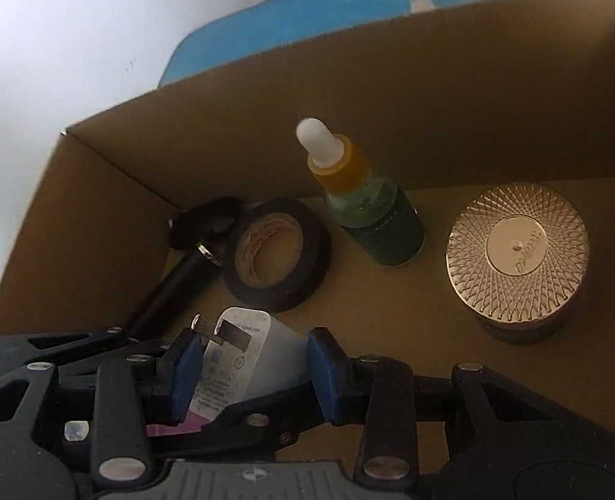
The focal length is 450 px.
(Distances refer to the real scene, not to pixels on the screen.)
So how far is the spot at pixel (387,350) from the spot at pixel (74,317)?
189 mm

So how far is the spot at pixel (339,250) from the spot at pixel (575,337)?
134 mm

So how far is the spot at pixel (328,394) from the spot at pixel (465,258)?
93 mm

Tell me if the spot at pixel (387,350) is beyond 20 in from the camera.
No

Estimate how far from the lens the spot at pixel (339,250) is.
251 mm

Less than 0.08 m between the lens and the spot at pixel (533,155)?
No

